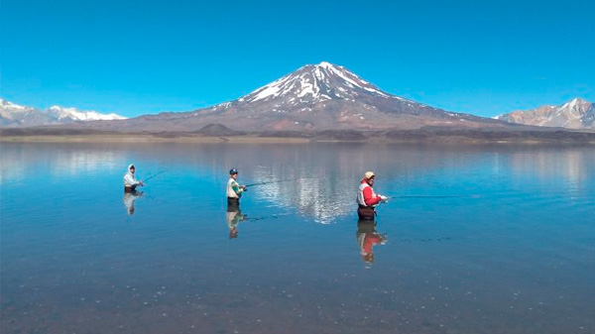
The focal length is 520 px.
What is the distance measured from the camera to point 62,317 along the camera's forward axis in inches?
329

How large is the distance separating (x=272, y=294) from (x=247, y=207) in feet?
33.1

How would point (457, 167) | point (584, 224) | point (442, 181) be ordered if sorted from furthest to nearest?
1. point (457, 167)
2. point (442, 181)
3. point (584, 224)

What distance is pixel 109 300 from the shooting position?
909 cm

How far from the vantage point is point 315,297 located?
9.33m

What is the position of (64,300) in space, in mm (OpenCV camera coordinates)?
(-4058, 2336, 9086)

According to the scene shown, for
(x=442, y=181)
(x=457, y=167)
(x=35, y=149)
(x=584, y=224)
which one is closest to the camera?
(x=584, y=224)

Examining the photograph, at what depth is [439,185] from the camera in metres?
26.9

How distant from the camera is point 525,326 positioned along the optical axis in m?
8.10

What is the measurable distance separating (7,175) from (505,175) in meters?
30.4

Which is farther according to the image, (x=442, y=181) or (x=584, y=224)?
(x=442, y=181)

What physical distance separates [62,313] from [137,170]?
2826cm

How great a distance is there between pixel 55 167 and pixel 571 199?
110 feet

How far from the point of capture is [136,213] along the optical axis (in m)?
17.9

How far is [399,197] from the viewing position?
70.8 feet

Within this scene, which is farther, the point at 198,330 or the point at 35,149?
the point at 35,149

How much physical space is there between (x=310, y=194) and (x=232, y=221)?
277 inches

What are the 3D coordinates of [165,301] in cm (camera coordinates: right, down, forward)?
(-230, 235, 906)

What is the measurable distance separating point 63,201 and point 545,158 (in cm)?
4981

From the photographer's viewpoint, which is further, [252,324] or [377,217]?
[377,217]

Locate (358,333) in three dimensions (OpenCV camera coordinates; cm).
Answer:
(92, 250, 783)

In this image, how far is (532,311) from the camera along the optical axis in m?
8.69

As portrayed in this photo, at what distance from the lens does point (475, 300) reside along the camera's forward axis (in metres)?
9.20
